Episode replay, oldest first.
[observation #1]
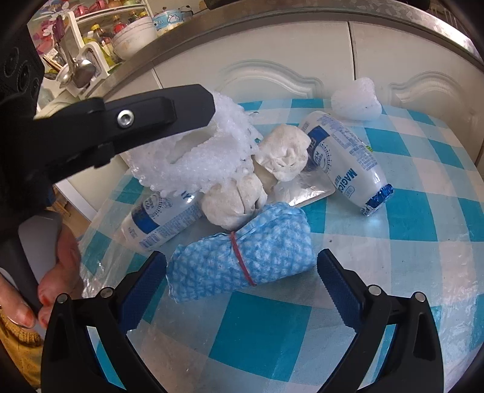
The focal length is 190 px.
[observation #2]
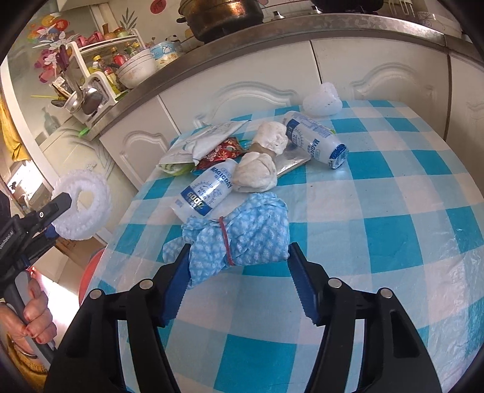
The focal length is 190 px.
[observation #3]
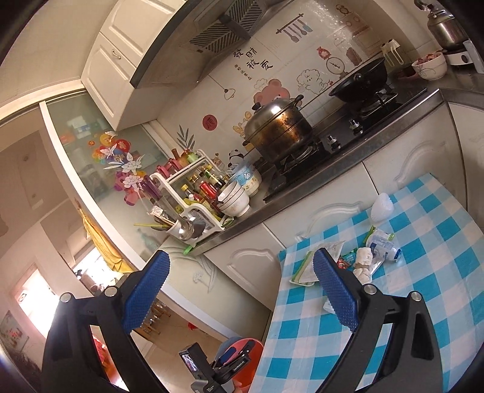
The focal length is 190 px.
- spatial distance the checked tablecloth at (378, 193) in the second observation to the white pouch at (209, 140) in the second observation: 23cm
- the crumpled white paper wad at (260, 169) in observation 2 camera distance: 19cm
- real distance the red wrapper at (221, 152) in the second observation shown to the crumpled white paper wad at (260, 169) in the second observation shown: 10cm
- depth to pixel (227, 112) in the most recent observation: 103cm
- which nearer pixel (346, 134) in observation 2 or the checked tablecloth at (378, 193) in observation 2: the checked tablecloth at (378, 193) in observation 2
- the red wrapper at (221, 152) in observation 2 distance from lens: 27cm
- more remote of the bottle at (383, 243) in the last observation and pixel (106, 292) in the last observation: the bottle at (383, 243) in the last observation
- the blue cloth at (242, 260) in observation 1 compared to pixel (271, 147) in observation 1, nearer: the blue cloth at (242, 260) in observation 1
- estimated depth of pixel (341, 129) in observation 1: 13cm
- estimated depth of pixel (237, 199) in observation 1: 12cm
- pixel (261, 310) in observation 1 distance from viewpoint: 11cm
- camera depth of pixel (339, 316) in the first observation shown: 9cm
